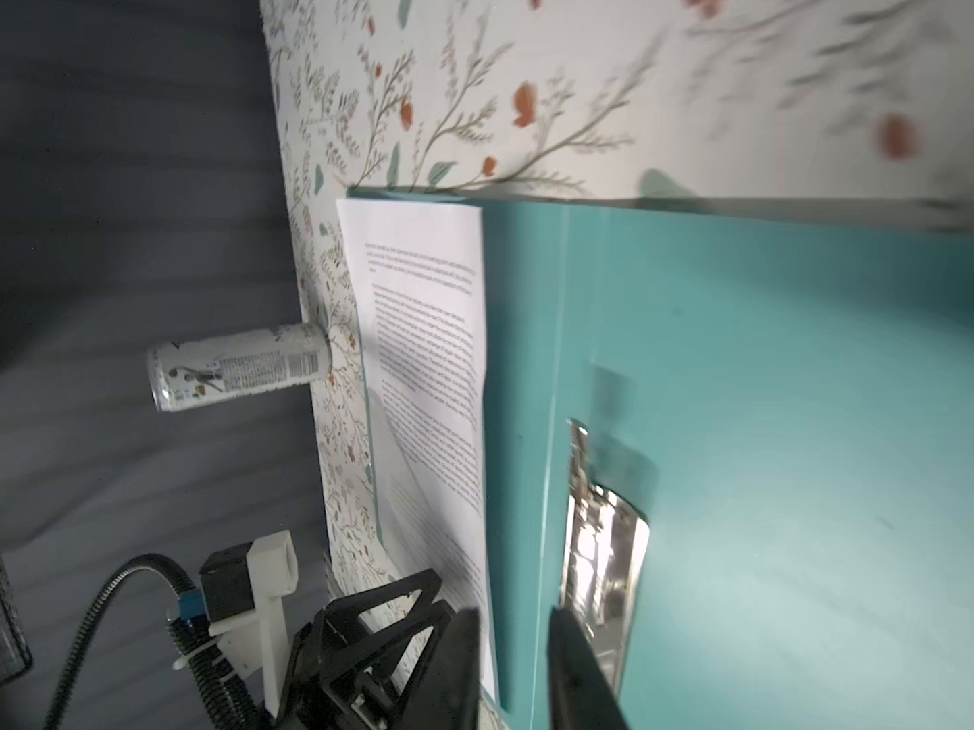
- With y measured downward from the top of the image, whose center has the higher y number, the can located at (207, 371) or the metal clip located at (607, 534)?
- the metal clip
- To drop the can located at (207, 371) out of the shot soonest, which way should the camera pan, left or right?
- right
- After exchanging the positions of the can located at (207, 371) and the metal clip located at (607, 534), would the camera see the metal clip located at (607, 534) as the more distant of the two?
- yes
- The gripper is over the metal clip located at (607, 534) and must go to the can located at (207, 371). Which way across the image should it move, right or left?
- left
